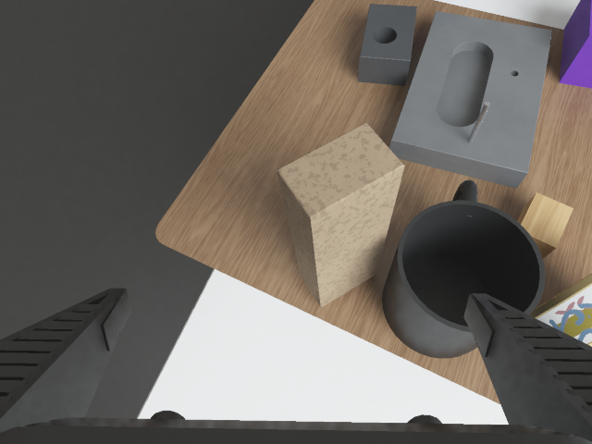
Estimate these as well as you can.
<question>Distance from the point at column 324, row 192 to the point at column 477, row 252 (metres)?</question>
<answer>0.17</answer>
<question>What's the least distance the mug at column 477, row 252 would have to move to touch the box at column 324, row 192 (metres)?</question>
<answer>0.01</answer>
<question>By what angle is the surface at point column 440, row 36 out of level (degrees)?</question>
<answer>0</answer>
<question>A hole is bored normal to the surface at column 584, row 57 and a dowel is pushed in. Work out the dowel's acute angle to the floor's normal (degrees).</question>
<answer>90</answer>
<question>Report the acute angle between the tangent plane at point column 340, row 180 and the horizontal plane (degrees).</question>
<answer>0</answer>
